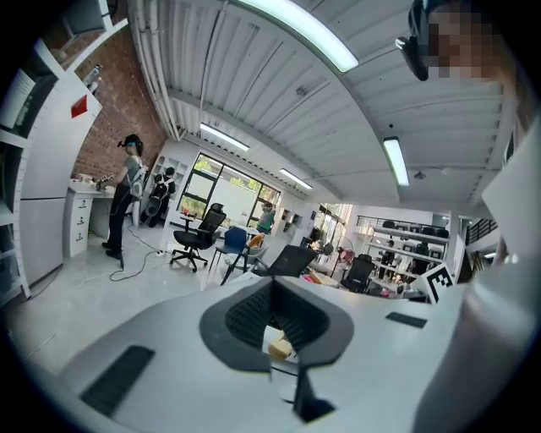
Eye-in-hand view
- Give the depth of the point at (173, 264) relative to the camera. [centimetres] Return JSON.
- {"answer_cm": 157.8}
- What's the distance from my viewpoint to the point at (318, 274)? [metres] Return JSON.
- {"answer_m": 2.780}
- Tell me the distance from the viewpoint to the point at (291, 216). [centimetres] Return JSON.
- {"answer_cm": 451.5}
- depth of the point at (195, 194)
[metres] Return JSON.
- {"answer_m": 3.732}
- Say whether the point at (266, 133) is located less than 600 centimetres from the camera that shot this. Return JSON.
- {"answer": true}
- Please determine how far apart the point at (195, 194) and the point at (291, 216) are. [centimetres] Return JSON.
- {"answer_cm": 331.1}
